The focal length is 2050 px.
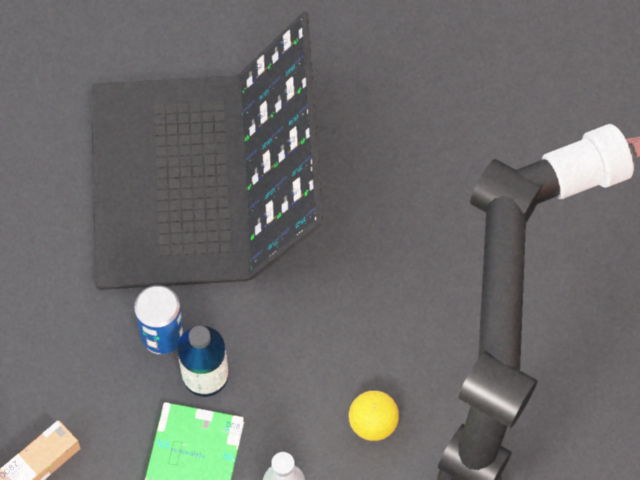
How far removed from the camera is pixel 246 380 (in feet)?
10.156

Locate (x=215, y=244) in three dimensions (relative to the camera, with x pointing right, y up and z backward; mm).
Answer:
(-162, -7, -3173)

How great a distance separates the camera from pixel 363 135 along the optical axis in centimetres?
326.4

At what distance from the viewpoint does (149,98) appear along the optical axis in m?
3.278

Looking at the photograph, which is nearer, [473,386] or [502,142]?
[473,386]

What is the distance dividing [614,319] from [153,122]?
78.9 cm

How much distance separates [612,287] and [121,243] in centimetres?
76.1

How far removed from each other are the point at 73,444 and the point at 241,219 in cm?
44.7

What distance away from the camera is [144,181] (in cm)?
321.8

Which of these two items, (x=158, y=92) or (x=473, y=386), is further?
(x=158, y=92)

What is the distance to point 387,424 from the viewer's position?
300.7 cm

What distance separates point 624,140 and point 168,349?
2.474 feet

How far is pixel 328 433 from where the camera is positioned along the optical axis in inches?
120.53

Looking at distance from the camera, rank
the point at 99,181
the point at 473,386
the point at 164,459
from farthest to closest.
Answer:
the point at 99,181 > the point at 164,459 > the point at 473,386

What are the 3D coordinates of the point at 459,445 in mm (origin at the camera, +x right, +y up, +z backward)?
(195, -287, -2860)

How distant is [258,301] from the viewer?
3148mm

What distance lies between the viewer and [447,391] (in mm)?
3088
